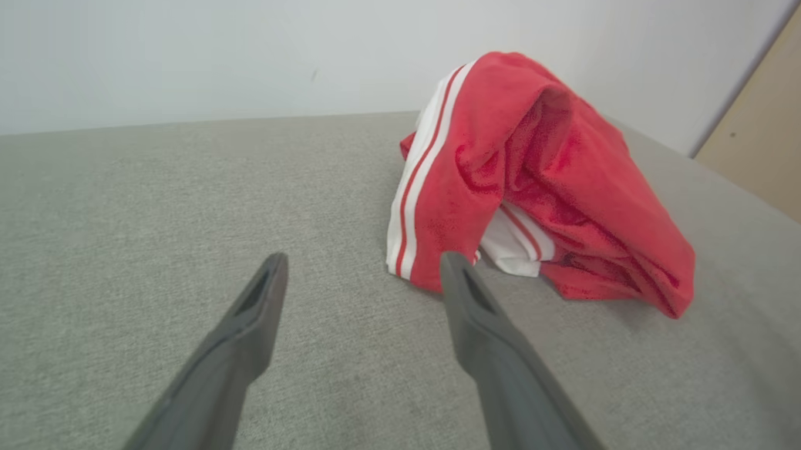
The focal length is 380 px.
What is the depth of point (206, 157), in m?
0.308
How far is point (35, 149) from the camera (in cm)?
29.8
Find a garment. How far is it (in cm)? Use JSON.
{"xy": [525, 186], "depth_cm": 21.4}
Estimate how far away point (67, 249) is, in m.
0.211
